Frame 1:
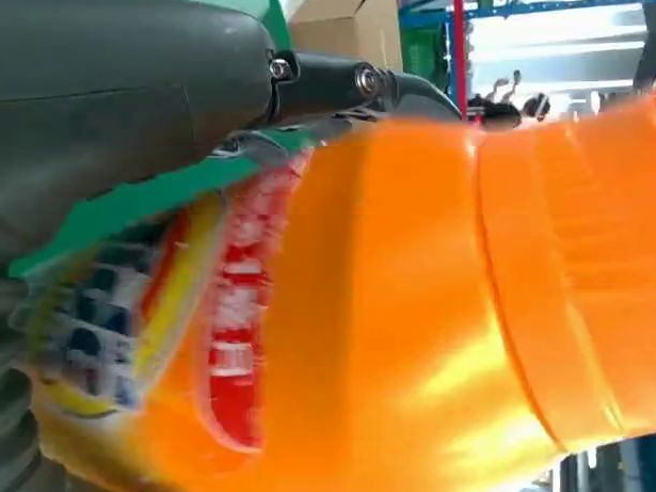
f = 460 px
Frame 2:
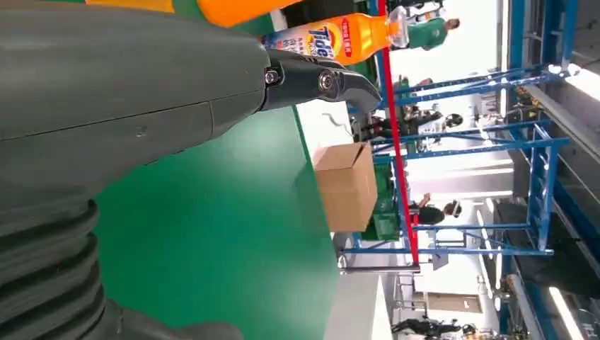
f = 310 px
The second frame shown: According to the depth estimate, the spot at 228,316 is 0.457 metres from the camera.
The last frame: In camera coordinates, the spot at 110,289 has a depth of 0.298 metres.
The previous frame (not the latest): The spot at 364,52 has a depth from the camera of 0.678 metres.
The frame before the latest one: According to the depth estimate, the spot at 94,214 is 0.401 metres from the camera.
